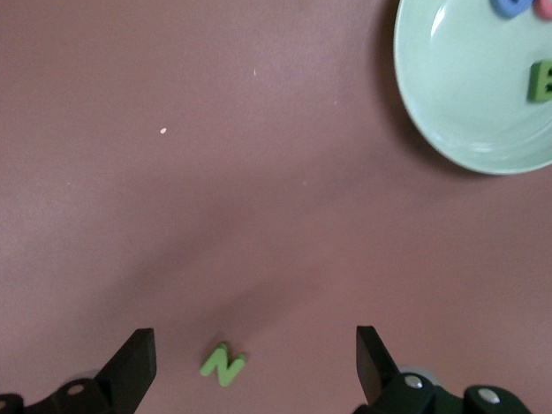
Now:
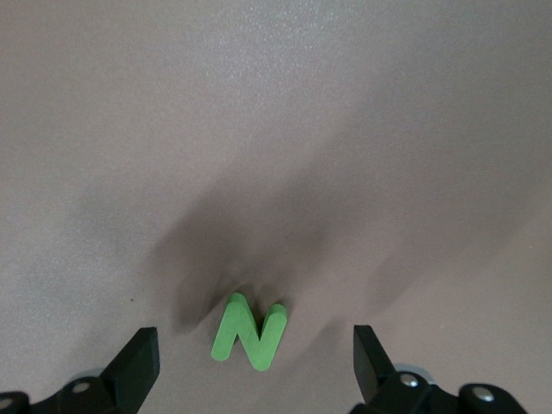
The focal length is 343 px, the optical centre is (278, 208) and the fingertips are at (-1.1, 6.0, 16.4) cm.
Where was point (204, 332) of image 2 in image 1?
[199, 358]
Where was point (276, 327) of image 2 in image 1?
[237, 366]
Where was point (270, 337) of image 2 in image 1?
[233, 370]
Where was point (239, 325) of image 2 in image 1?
[219, 360]
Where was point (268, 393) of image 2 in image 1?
[222, 399]
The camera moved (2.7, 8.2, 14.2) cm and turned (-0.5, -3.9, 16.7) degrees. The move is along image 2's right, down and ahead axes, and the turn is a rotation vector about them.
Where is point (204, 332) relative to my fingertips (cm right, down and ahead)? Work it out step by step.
Match in image 1: (199, 358)
Lens distortion: small
With the camera's turn undone = (199, 358) rotated by (0.5, 3.9, -16.7) degrees = (268, 366)
Parallax in x = 268 − 204 = 64 px
Pixels from centre = 268 − 278 = -10 px
Depth = (focal length × move right − pixels from centre × move ahead) ÷ parallax = (343 × 2.7 − (-10) × 14.2) ÷ 64 = (926.1 − (-142)) ÷ 64 = 1068.1 ÷ 64 = 16.7 cm
Right of the camera = (x − centre x) × depth ÷ focal length = (204 − 278) × 16.7 ÷ 343 = -3.6 cm
Down from the camera = (y − centre y) × depth ÷ focal length = (332 − 208) × 16.7 ÷ 343 = 6.0 cm
From the fingertips = (right, down, depth) − fingertips = (-3.6, 6.0, 16.7) − (-1.1, 6.0, 16.4) = (-2.5, 0.0, 0.3) cm
Would the fingertips close on that exact spot? maybe
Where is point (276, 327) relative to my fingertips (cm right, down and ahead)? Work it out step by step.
Match in image 1: (237, 366)
Lens distortion: small
With the camera's turn undone = (237, 366) rotated by (0.5, 3.9, -16.7) degrees = (307, 364)
Parallax in y = 364 − 327 = 37 px
Pixels from centre = 364 − 208 = 156 px
Depth = (focal length × move down − pixels from centre × move ahead) ÷ parallax = (343 × 8.2 − 156 × 14.2) ÷ 37 = (2812.6 − 2215.2) ÷ 37 = 597.4 ÷ 37 = 16.1 cm
Right of the camera = (x − centre x) × depth ÷ focal length = (276 − 278) × 16.1 ÷ 343 = -0.1 cm
Down from the camera = (y − centre y) × depth ÷ focal length = (327 − 208) × 16.1 ÷ 343 = 5.6 cm
From the fingertips = (right, down, depth) − fingertips = (-0.1, 5.6, 16.1) − (-1.1, 6.0, 16.4) = (1.0, -0.4, -0.3) cm
Would the fingertips close on that exact spot? yes
